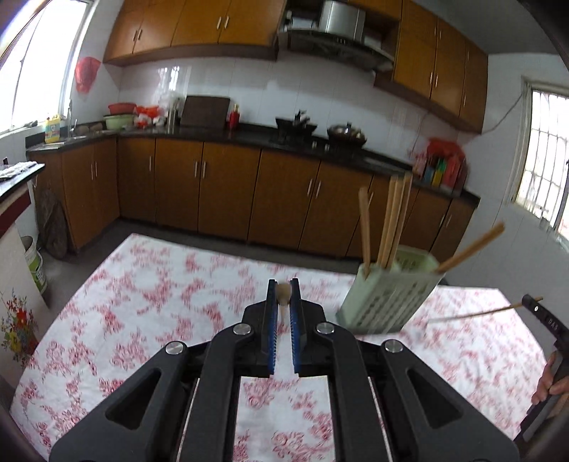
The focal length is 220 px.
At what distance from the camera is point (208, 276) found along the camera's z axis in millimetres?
363

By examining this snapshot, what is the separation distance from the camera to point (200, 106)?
1.531 m

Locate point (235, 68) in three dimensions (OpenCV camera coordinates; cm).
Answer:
(-41.0, -137.3, 144.3)

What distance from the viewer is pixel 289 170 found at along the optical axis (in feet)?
4.319

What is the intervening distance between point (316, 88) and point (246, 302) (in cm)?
179.8

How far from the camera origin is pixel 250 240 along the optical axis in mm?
1557

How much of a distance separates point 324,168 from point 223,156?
0.628 m

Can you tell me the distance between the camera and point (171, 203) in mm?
1411

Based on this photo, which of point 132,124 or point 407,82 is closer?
point 407,82

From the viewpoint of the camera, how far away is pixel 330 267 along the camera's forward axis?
1.548 m

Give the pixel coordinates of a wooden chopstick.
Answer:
(283, 302)

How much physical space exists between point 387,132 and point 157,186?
1949mm

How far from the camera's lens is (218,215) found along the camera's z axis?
57.43 inches

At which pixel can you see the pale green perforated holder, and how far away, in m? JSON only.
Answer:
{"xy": [388, 291], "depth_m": 0.263}

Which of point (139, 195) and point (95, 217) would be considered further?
point (139, 195)

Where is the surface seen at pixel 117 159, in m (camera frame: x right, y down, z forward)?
(-1.244, -0.538, 1.227)

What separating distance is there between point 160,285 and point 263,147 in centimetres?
111.1

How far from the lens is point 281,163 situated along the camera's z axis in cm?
129.6

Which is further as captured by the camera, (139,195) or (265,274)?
(139,195)
